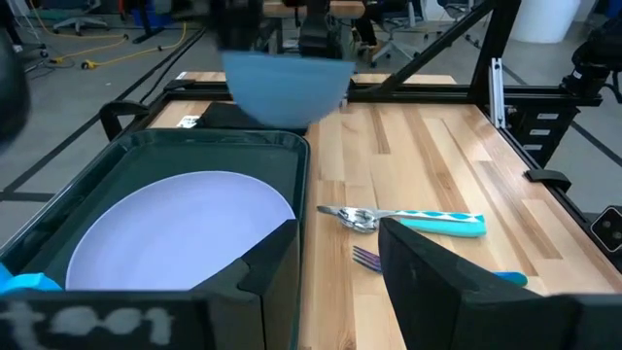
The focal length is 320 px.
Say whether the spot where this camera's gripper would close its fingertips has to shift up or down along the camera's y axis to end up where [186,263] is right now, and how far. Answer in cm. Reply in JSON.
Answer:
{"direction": "down", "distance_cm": 8.2}

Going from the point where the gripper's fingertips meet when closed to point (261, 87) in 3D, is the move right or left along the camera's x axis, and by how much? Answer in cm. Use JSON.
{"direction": "left", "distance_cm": 6.1}

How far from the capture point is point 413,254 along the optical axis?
7.8 centimetres

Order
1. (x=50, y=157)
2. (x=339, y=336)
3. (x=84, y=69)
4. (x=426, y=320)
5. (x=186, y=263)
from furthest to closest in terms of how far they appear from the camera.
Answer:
(x=84, y=69), (x=50, y=157), (x=186, y=263), (x=339, y=336), (x=426, y=320)

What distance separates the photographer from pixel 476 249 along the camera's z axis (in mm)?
401

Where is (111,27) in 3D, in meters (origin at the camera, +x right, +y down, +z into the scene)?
(-2.904, -2.171, 4.482)

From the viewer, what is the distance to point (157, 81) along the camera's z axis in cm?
305.3

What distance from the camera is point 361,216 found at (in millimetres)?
429

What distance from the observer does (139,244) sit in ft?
1.269

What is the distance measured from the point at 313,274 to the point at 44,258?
33.0 centimetres

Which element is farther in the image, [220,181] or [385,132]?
[385,132]

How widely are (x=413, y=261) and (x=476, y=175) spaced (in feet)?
1.674

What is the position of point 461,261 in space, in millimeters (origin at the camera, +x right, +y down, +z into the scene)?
(35, 19, 73)

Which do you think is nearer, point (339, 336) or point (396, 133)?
point (339, 336)

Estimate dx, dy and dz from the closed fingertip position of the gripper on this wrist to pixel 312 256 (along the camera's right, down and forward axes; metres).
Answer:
(-0.011, 0.077, 0.282)

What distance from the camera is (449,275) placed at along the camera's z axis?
0.066 meters

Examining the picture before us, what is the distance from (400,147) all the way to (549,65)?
3697 millimetres

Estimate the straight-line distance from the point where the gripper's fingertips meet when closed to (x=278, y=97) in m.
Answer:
0.233

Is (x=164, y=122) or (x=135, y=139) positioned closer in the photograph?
(x=135, y=139)

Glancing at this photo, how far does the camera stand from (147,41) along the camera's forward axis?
4.070 m

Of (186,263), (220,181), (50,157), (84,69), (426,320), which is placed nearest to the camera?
(426,320)

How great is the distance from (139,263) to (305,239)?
0.201 meters

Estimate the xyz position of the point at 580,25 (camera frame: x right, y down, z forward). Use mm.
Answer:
(3597, -2053, 4190)

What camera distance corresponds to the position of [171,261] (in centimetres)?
37.5

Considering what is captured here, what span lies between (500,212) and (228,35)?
43.6 cm

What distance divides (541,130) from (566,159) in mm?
1743

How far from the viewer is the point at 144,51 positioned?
375.6cm
